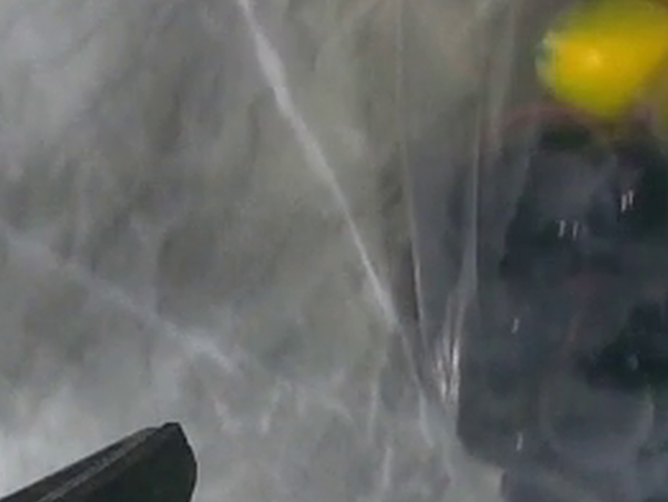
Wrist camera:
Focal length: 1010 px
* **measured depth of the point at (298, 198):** 7.5 inches
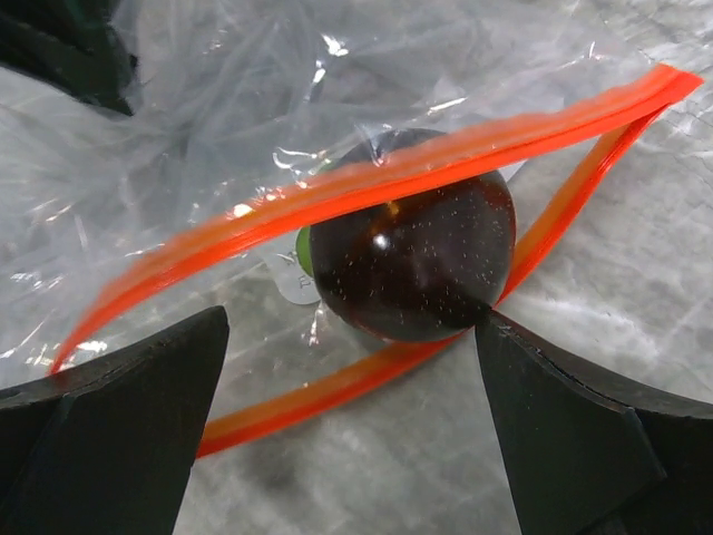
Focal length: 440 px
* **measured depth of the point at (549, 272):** 6.4 inches
